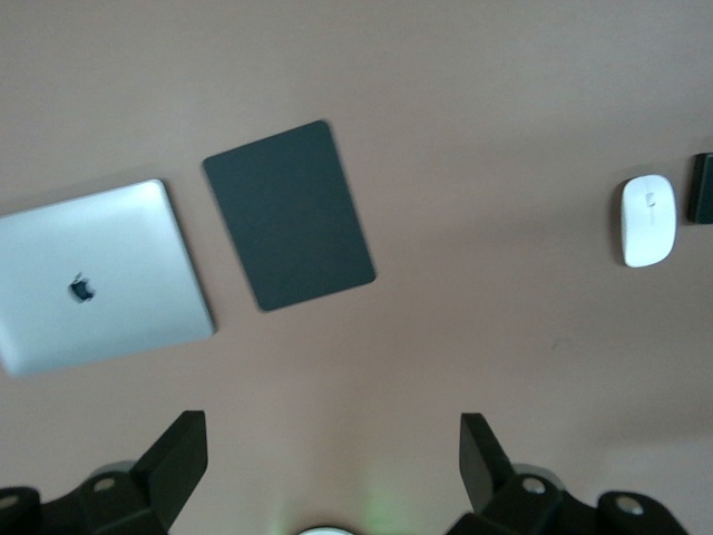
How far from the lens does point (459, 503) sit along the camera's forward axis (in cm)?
67.2

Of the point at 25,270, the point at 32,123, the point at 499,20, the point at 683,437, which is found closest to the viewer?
the point at 499,20

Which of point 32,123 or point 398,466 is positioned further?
point 398,466

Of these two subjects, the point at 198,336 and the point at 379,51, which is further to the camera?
the point at 198,336

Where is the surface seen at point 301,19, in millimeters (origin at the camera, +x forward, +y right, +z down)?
(471, -65, -278)

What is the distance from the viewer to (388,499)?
0.671m

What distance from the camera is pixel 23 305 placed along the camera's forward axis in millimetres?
569

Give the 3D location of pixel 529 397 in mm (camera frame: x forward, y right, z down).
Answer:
(612, 242, 178)

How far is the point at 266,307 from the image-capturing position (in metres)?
0.573

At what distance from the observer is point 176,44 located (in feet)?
1.575

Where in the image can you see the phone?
(704,187)

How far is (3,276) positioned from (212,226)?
285 mm

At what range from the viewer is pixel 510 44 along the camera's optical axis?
1.565 feet

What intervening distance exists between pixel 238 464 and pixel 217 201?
0.398m

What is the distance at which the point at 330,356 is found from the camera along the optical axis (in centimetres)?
59.5

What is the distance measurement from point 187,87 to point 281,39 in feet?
0.397

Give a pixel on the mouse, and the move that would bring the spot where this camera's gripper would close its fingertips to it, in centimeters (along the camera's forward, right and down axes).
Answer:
(648, 219), offset (34.7, 35.5, -12.6)

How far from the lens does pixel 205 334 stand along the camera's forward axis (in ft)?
1.897

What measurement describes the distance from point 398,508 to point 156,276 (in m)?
0.503
